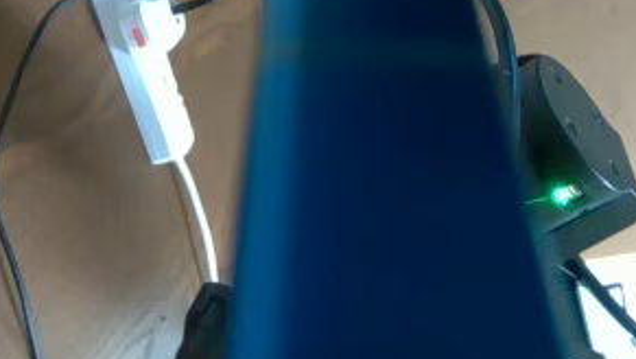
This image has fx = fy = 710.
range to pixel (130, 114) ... 0.64 meters.
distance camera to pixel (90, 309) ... 0.54 meters.
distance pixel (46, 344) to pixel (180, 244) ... 0.21 meters.
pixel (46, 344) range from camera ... 0.49 meters.
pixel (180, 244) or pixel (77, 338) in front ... Pixel (77, 338).
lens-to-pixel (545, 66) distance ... 0.26 meters.
